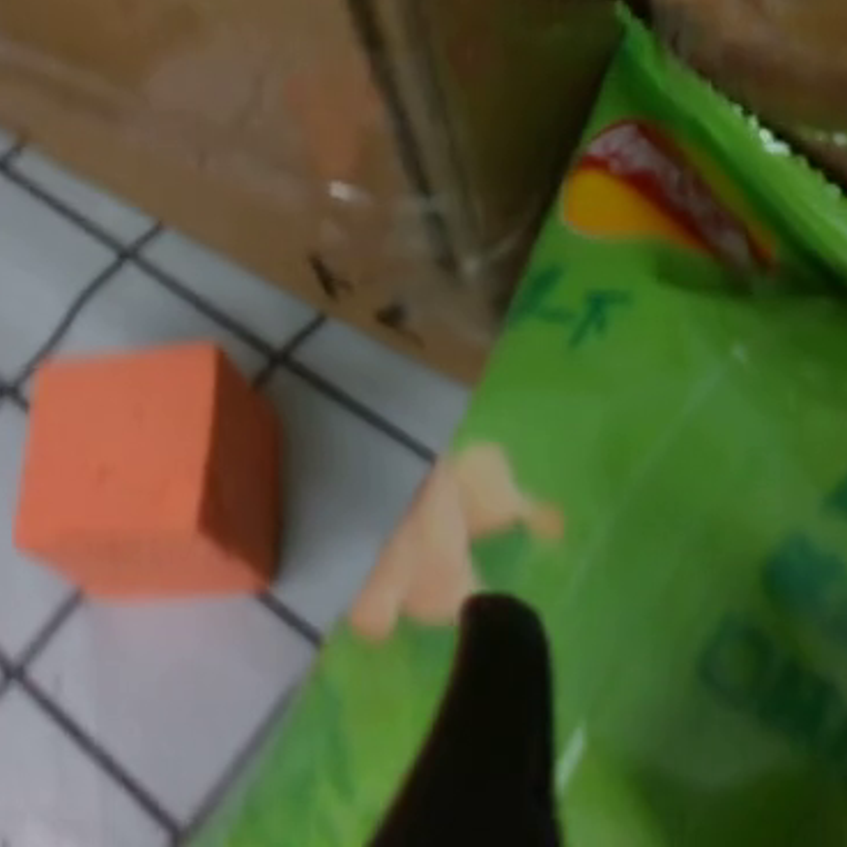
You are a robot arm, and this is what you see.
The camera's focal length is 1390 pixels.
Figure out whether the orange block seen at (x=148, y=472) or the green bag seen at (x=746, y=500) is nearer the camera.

the green bag

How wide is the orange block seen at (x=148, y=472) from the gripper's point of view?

4.9 centimetres

